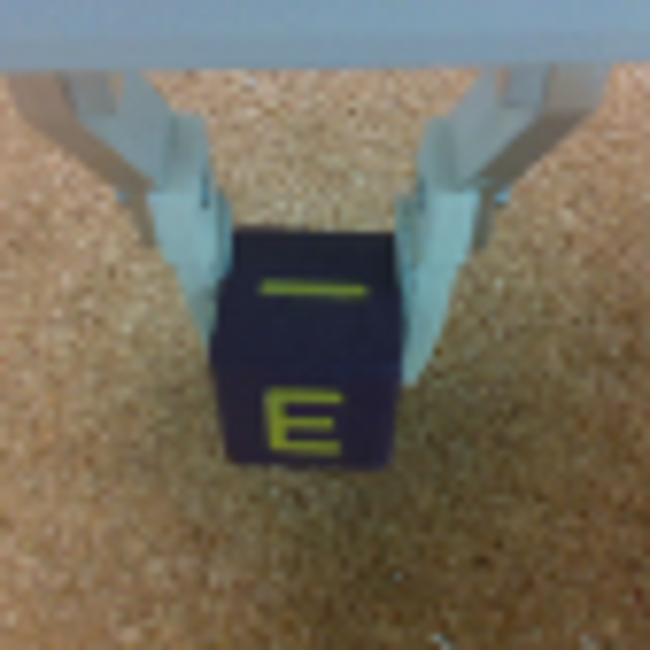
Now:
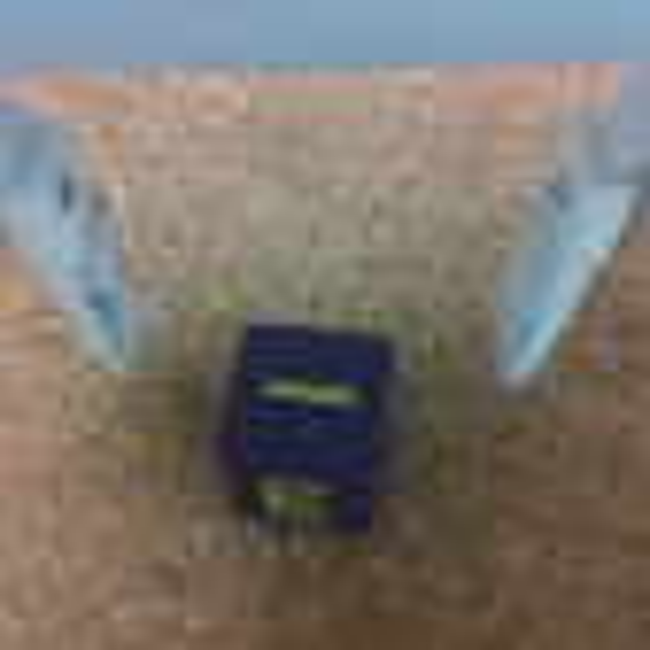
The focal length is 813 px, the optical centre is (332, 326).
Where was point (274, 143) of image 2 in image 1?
[299, 136]
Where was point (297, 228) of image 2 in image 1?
[321, 220]
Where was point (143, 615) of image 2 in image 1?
[173, 569]
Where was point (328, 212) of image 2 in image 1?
[351, 204]
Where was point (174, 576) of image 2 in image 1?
[200, 535]
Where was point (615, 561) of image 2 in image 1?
[613, 531]
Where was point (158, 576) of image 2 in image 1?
[186, 535]
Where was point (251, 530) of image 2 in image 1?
[272, 495]
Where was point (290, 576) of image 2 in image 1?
[307, 538]
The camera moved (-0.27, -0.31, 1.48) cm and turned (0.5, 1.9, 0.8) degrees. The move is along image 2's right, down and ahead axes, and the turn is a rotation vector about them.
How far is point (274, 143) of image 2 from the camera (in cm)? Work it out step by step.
Same point in image 1: (299, 136)
Lens distortion: small
Corrected for the turn = (299, 136) rotated by (-0.5, -1.9, -0.8) degrees = (269, 144)
Disparity in x = 269 - 274 = -5 px, too small to triangulate
Depth by eye ≈ 26.0 cm
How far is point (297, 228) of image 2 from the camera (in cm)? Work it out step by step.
Same point in image 1: (321, 220)
Lens distortion: small
Corrected for the turn = (321, 220) rotated by (-0.5, -1.9, -0.8) degrees = (293, 227)
Disparity in x = 293 - 297 = -4 px, too small to triangulate
Depth by eye ≈ 24.4 cm
